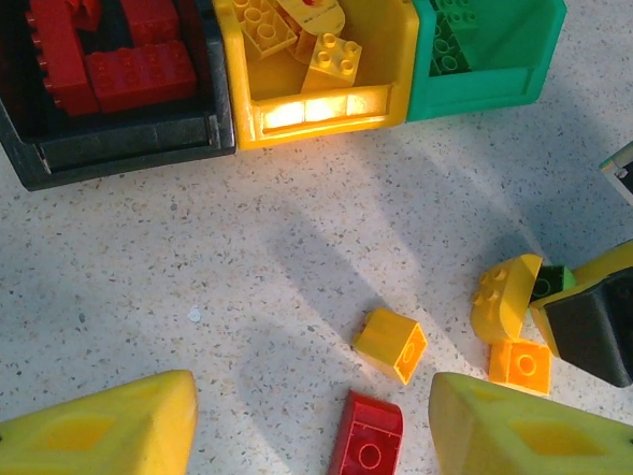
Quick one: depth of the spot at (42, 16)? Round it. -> 0.25 meters
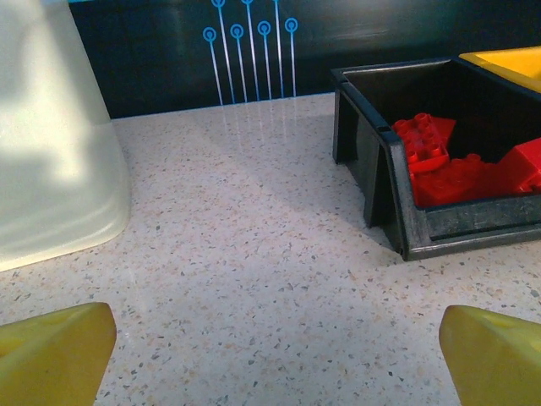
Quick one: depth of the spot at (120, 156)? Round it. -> 0.29 meters
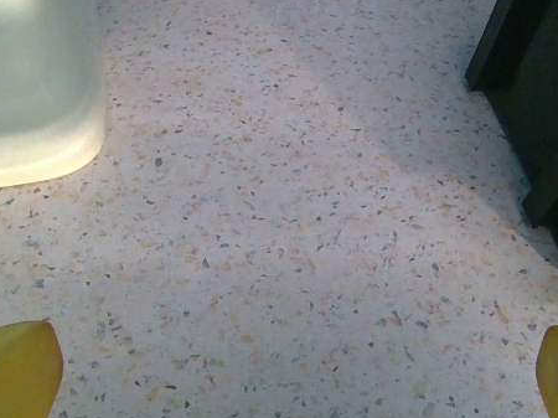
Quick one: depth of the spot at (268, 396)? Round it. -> 0.16 meters
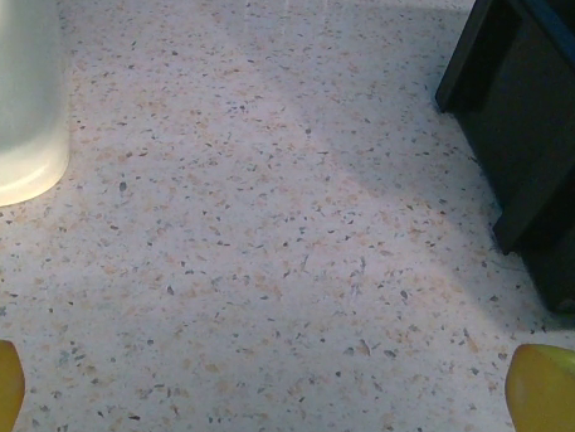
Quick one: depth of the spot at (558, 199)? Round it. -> 0.18 meters
